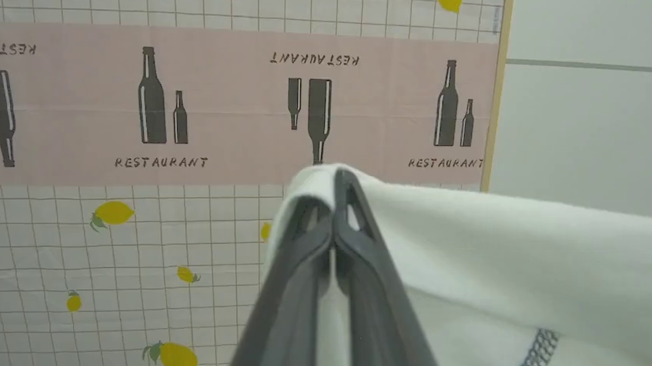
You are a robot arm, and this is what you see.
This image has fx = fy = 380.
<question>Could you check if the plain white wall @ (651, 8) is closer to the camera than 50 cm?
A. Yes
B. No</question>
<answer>B. No</answer>
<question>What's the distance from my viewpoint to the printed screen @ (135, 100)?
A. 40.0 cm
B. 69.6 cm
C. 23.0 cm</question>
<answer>B. 69.6 cm</answer>
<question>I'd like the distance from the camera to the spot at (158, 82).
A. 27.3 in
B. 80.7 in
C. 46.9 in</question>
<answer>A. 27.3 in</answer>
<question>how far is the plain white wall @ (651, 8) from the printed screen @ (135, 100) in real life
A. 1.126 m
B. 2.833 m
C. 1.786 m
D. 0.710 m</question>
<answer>A. 1.126 m</answer>
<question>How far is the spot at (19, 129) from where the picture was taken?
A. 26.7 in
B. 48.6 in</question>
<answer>A. 26.7 in</answer>
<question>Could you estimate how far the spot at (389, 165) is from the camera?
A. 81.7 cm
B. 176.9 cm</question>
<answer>A. 81.7 cm</answer>
